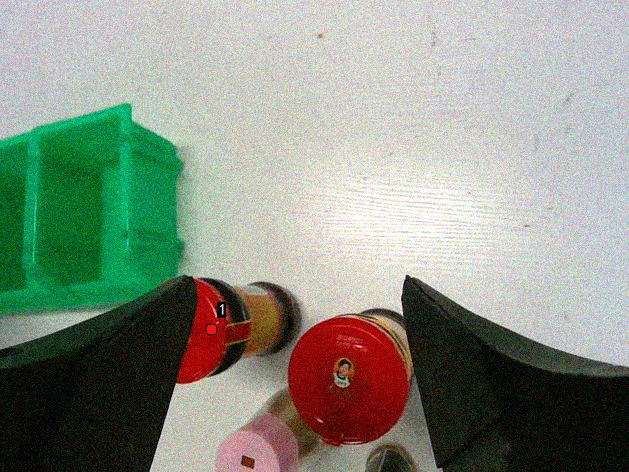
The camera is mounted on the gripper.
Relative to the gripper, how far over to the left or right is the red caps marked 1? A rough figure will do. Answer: Roughly 2in left.
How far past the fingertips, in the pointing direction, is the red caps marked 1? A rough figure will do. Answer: 1in forward.
